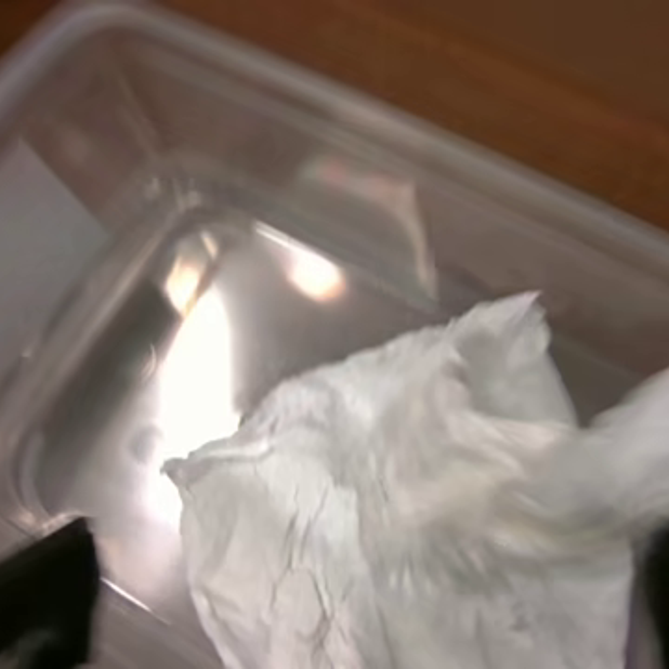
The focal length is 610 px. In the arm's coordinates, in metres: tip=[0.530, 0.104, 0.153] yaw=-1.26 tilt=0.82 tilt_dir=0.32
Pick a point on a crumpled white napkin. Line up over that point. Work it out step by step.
Crumpled white napkin: at (413, 485)
Going straight down, the gripper lands at: (376, 557)
Offset right in the image ≈ 0.012 m
Offset up in the image ≈ 0.024 m
Image right, in the arm's axes = (cos(yaw), sin(yaw)) = (cos(-1.26), sin(-1.26)) = (0.306, -0.952)
Image up, in the arm's axes = (-sin(yaw), cos(yaw)) = (0.952, 0.306)
Move = offset right * image right + offset up * image up = 0.012 * (0.306, -0.952) + 0.024 * (0.952, 0.306) = (0.027, -0.004) m
Target = tip + move = (0.530, 0.104) + (0.027, -0.004) = (0.557, 0.100) m
Length of the move = sqrt(0.027^2 + (-0.004)^2) = 0.027 m
Lined up before the move (within 0.02 m)? 0.027 >= 0.02, so no
